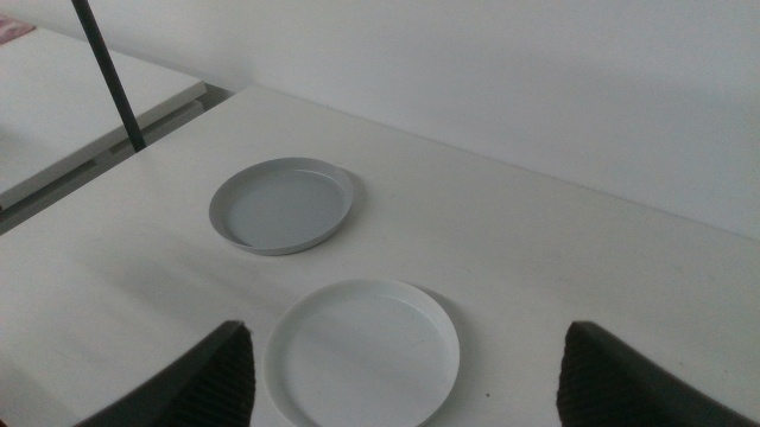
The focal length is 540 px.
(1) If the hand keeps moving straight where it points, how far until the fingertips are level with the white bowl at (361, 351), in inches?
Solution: 13.6 inches forward.
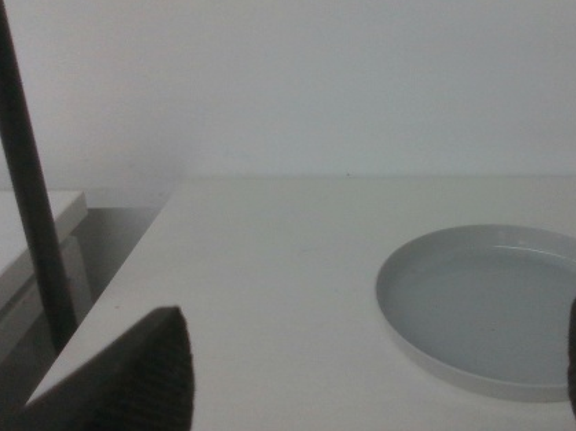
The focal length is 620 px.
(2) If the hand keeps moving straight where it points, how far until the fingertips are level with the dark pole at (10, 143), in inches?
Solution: 10.9 inches forward.
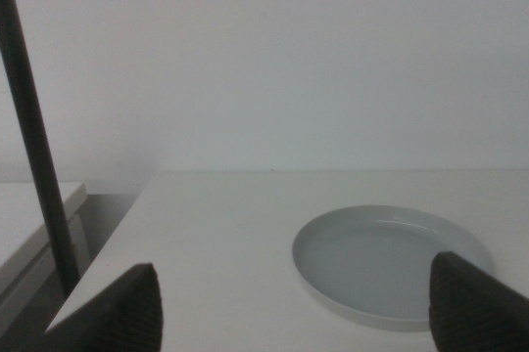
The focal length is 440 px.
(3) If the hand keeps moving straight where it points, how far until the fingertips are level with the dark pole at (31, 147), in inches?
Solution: 10.9 inches forward.
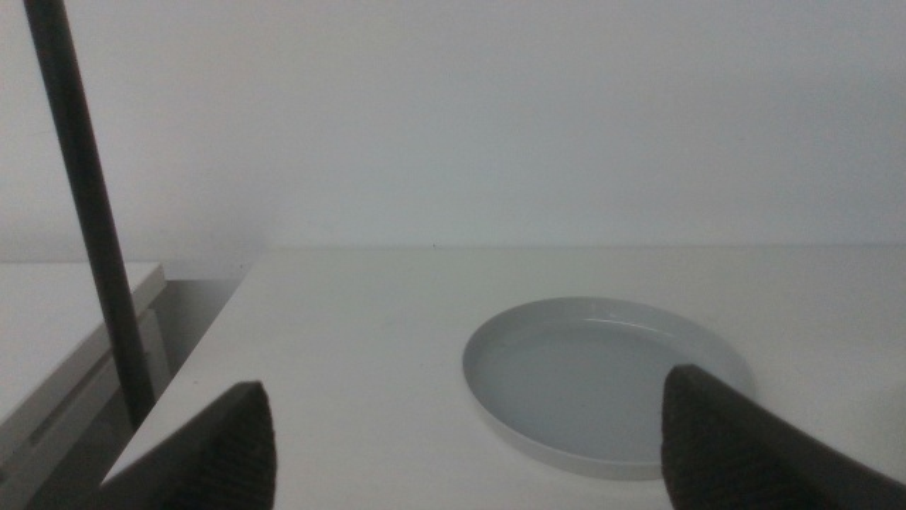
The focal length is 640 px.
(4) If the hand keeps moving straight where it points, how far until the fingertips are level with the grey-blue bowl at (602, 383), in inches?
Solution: 10.2 inches forward.
